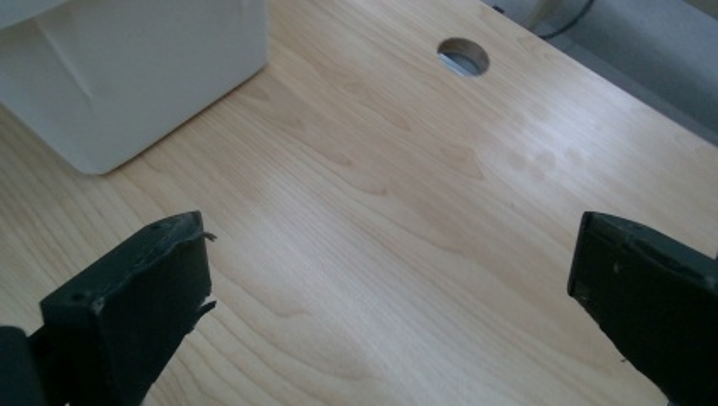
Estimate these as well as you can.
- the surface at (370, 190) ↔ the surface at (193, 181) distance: 12 centimetres
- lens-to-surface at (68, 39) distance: 16 centimetres
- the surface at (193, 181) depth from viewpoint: 24 centimetres
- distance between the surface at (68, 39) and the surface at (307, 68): 17 centimetres
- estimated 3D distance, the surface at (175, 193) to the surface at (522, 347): 24 centimetres
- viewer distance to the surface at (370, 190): 26 centimetres
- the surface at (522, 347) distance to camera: 22 centimetres
